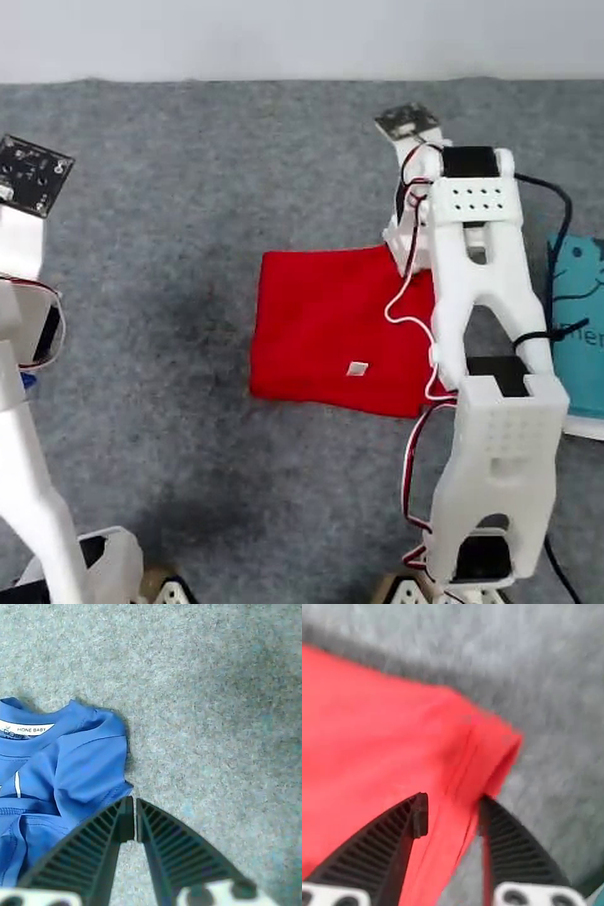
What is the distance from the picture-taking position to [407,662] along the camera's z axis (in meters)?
0.151

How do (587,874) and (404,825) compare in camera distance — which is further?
(587,874)

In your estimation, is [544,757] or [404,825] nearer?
[404,825]

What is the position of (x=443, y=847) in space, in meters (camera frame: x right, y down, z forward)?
(-0.006, 0.057, 0.174)

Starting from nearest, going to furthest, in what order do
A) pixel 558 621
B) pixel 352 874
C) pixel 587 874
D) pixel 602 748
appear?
pixel 352 874, pixel 558 621, pixel 602 748, pixel 587 874

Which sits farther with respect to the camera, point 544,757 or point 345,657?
point 544,757

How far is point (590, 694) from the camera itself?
0.521ft

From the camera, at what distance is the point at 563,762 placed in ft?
0.563

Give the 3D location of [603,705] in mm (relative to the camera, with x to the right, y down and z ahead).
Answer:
(84, -28, 161)

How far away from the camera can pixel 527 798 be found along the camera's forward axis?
17.9cm

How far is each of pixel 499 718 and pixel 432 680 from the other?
0.043 meters

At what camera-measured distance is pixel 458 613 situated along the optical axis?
14.4 centimetres

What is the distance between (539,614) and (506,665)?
0.029 m

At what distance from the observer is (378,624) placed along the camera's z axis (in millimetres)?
144

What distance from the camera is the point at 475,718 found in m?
0.150

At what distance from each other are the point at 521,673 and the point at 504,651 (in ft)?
0.049

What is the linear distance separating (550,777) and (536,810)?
0.023m

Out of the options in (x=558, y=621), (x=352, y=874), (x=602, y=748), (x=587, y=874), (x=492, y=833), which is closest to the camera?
(x=352, y=874)

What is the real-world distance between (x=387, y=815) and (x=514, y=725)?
91mm

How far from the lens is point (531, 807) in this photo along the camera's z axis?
181 mm

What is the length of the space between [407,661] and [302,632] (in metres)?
0.055

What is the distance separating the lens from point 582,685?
0.157m

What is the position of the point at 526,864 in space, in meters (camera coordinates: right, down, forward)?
(0.023, 0.034, 0.088)
